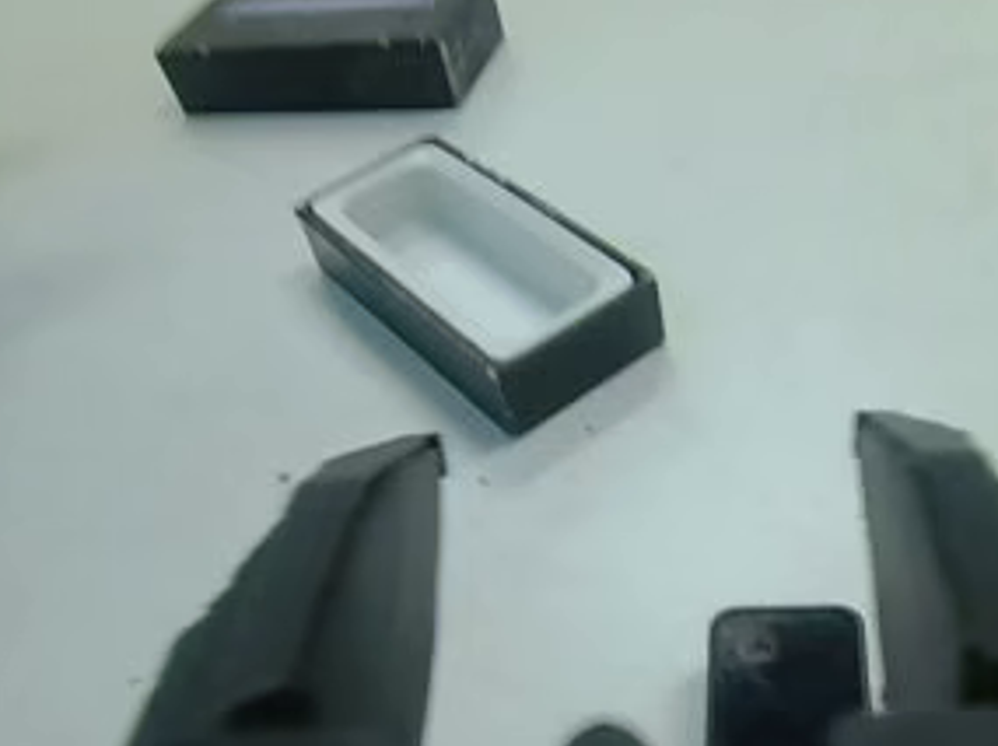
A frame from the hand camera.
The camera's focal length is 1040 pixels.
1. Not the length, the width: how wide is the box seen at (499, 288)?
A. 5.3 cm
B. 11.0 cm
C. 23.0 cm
A
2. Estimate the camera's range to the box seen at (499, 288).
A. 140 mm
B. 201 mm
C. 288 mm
C
